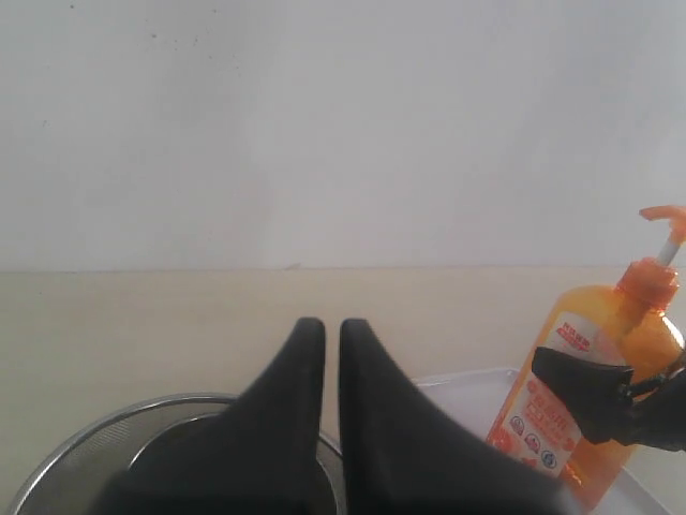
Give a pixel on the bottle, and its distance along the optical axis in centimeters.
(632, 323), 37.9 centimetres
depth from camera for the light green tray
no light green tray in this image
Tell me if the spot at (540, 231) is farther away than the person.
not visible
